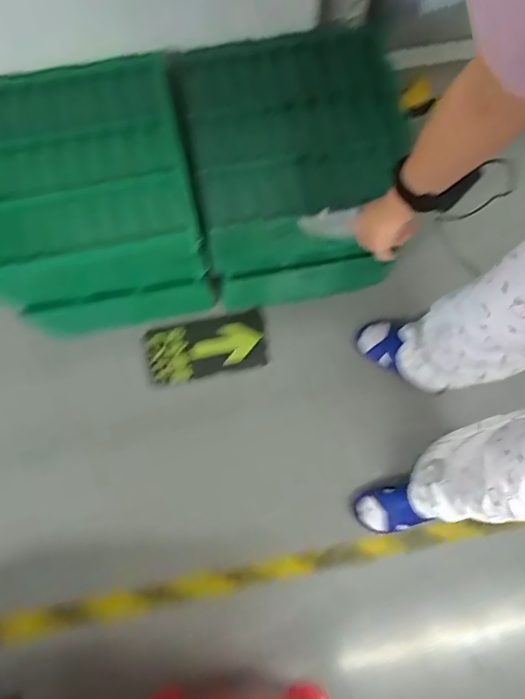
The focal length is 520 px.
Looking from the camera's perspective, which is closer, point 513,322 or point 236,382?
point 513,322

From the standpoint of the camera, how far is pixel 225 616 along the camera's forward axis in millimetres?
1022

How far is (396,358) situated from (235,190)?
487 mm

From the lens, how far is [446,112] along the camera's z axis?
487mm

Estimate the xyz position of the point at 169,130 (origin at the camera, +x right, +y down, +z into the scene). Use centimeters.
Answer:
(-16.1, -38.0, 90.6)

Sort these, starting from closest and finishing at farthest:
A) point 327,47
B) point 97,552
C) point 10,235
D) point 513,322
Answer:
point 513,322, point 10,235, point 327,47, point 97,552

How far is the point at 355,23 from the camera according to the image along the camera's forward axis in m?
1.011

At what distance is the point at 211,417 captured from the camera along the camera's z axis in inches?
43.83

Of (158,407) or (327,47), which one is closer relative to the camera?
(327,47)

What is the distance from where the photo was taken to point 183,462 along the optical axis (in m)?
1.099

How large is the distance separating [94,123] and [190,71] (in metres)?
0.194

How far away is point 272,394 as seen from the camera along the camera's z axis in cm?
112.6

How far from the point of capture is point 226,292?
104.3cm

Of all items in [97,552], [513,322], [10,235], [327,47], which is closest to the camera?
[513,322]

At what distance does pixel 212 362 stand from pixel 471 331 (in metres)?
0.547

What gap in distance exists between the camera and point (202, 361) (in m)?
1.127

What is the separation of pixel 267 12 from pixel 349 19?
0.949 ft

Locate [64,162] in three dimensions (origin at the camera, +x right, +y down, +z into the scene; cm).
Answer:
(-33.3, -31.3, 88.0)

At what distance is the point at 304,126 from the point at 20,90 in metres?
0.484

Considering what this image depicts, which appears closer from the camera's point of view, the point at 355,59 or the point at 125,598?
the point at 355,59

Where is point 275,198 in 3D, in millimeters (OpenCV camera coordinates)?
(22, -262, 897)

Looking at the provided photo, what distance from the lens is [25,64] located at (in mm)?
1028

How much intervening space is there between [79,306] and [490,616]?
1.037m
